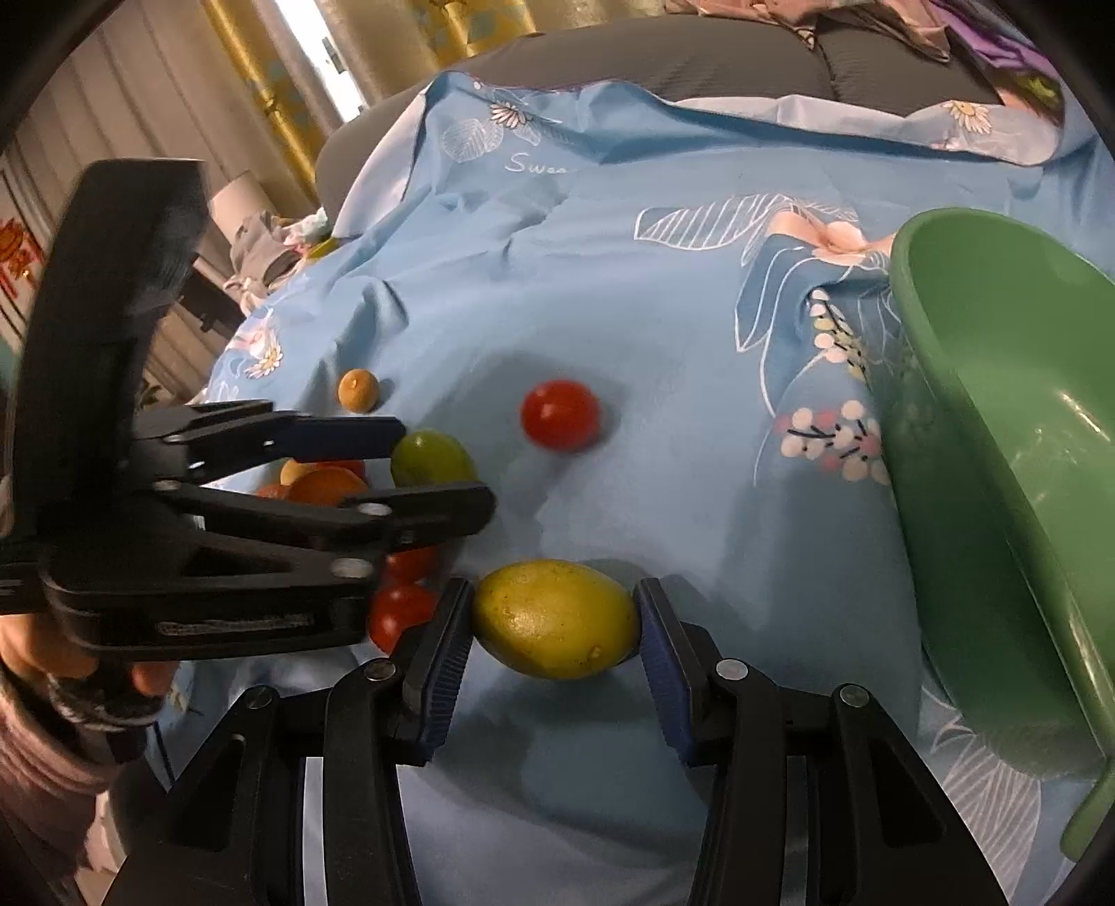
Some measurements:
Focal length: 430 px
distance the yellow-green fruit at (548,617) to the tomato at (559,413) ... 8.1 cm.
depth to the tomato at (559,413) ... 15.7 cm.
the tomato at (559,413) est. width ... 3.0 cm.
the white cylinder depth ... 70.3 cm.
